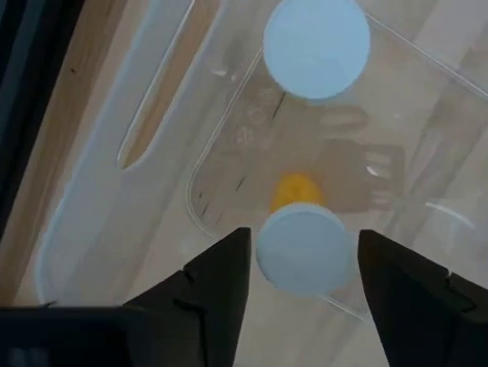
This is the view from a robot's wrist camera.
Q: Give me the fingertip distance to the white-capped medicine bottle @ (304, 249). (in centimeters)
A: 2.2 centimeters.
